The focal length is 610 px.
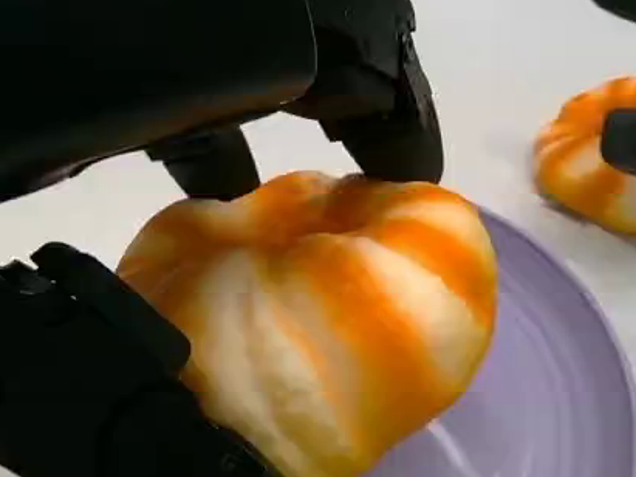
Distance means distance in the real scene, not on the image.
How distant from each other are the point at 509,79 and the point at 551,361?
0.195 m

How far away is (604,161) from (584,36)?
0.168m

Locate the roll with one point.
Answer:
(325, 319)

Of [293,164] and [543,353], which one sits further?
[293,164]

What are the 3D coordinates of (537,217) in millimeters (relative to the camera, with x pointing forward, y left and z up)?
(289, -105, 10)

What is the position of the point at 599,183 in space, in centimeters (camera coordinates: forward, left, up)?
(26.0, -12.1, 2.4)

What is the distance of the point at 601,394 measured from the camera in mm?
210

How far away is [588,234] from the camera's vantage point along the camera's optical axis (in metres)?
0.280

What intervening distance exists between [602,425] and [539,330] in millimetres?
46

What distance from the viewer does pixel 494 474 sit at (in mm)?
207

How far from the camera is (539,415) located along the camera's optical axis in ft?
0.713

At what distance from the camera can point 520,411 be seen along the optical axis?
22.1cm

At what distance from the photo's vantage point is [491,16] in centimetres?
41.0

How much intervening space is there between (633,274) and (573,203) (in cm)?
4.0

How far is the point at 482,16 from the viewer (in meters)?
0.411

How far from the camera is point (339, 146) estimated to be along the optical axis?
0.333 m

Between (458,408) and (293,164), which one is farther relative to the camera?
(293,164)
